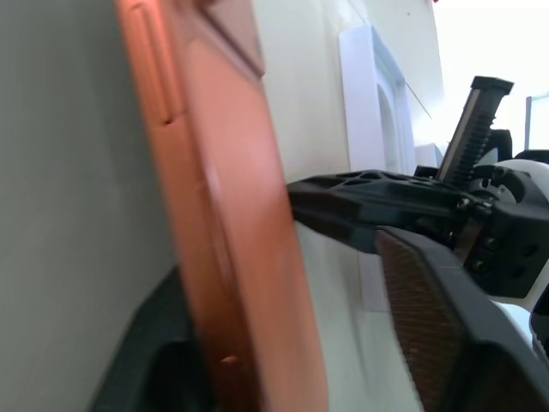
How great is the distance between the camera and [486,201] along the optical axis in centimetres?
13.6

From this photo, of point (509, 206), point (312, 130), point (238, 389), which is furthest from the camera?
point (312, 130)

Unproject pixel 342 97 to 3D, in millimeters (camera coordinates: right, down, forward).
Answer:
(43, -70, 216)

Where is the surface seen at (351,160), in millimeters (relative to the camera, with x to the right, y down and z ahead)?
(48, -29, 213)

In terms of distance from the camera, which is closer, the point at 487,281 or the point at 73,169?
the point at 73,169

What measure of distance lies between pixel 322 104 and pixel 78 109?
0.14 meters

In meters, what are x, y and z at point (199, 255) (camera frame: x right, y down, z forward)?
(-0.014, 0.009, 0.065)

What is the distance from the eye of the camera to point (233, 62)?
11.0 cm

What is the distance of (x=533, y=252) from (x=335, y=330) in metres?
0.09

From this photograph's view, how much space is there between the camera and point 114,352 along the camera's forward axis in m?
0.07

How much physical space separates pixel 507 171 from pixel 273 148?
106mm

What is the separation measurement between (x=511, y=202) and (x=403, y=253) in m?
0.09

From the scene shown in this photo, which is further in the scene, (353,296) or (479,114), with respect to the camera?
(353,296)

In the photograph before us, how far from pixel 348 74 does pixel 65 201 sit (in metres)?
0.19

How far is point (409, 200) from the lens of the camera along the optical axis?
13.4cm

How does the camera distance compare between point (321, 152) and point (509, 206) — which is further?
point (321, 152)

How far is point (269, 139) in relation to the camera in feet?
0.40

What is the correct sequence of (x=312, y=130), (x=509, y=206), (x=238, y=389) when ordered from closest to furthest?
(x=238, y=389), (x=509, y=206), (x=312, y=130)

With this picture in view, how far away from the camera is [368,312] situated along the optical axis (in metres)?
0.21

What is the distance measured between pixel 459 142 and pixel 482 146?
1.1 cm

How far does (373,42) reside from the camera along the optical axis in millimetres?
231

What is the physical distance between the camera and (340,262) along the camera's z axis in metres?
0.18

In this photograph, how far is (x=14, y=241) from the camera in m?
0.06
